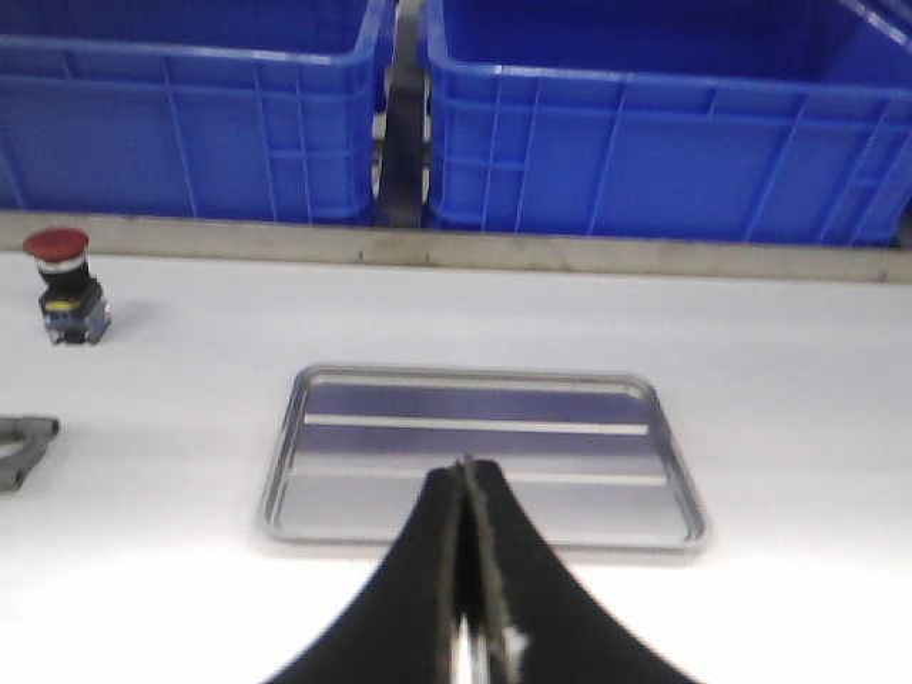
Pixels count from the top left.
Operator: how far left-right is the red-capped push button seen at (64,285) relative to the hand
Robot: 25.8 cm left
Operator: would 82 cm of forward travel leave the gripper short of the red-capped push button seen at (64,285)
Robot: nope
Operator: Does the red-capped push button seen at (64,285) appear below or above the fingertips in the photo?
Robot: above
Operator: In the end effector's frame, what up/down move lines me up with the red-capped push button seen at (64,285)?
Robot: 6.7 cm down
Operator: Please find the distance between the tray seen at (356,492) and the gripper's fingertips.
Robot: 28.2 cm
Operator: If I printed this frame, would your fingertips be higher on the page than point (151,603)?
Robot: yep
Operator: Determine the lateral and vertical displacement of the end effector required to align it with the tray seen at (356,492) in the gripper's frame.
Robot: 5.7 cm left / 15.0 cm down
